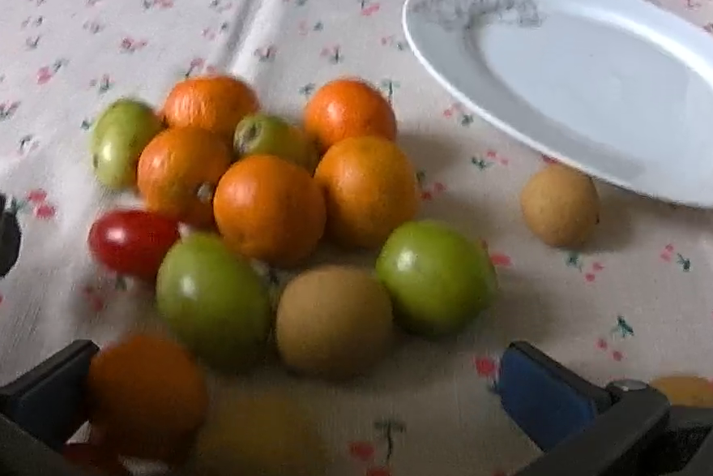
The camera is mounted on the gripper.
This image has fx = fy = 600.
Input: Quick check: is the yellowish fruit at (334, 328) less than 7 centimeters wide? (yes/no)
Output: Yes
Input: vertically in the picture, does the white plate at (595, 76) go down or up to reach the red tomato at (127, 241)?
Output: Down
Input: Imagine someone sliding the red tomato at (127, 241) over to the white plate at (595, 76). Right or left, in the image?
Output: Right
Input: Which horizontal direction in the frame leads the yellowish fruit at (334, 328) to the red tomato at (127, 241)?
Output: Left
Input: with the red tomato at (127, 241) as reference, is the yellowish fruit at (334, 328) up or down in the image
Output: Down
